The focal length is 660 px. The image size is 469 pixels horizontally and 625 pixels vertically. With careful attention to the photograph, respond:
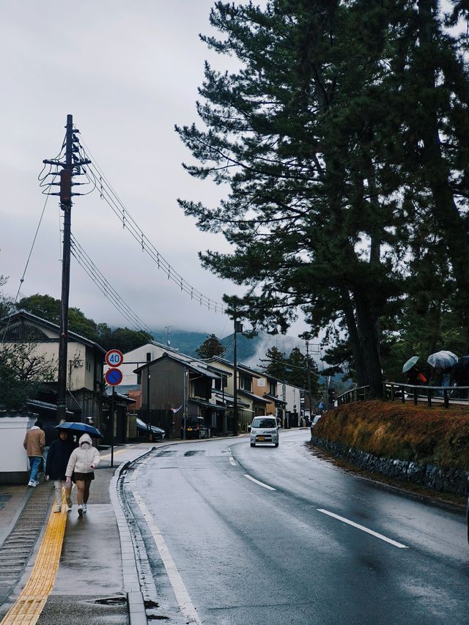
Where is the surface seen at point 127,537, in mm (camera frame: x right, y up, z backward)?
(-1768, -3730, -11008)

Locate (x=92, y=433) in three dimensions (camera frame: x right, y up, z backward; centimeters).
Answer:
(-304, -259, -1423)

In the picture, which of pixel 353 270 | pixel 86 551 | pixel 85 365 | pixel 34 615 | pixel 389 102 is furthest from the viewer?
pixel 85 365

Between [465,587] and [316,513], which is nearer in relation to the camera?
[465,587]

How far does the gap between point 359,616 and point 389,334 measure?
5392 cm

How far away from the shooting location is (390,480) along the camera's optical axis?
20.2 m

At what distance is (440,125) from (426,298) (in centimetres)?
432

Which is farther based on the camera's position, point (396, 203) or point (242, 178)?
point (242, 178)

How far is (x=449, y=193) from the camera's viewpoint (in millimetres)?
15922

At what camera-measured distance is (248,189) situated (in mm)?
28984

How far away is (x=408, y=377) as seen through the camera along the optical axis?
98.8 feet

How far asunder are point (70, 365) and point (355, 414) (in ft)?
64.8

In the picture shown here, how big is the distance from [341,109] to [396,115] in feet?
8.38

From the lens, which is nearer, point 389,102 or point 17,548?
point 17,548

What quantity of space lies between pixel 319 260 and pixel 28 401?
1393 cm

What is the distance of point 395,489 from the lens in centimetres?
1794

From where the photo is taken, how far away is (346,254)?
20609 millimetres

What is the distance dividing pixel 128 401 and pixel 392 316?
26747 mm

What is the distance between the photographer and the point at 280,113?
27.7 m

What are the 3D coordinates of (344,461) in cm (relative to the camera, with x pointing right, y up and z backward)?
(446, -605, -2702)

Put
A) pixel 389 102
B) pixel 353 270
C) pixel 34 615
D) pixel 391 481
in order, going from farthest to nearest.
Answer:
pixel 353 270 → pixel 391 481 → pixel 389 102 → pixel 34 615

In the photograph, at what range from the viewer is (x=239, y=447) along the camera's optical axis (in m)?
39.3

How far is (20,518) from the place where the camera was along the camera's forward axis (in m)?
13.4
